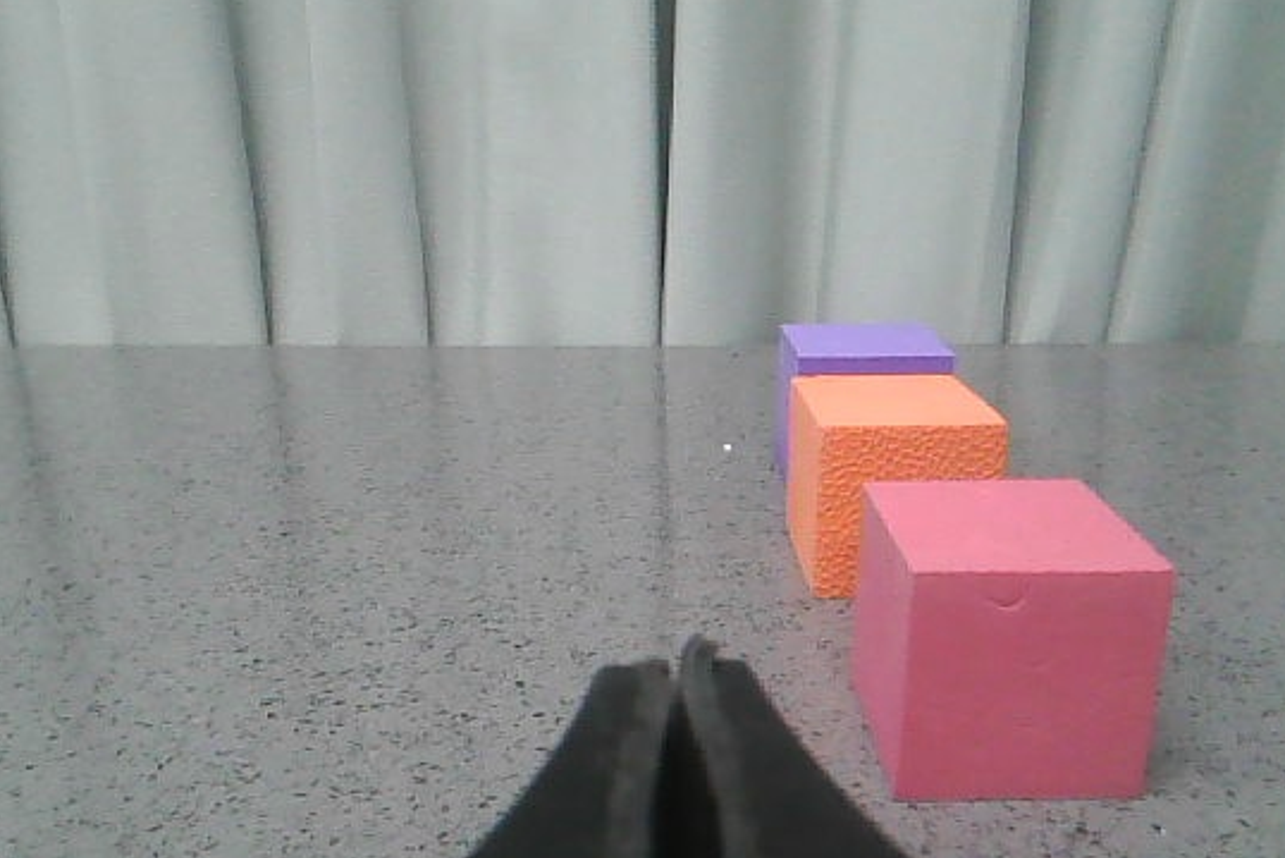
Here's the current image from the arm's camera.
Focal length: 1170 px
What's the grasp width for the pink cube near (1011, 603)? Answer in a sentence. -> The pink cube near (1011, 603) is approximately 8.0 centimeters in width.
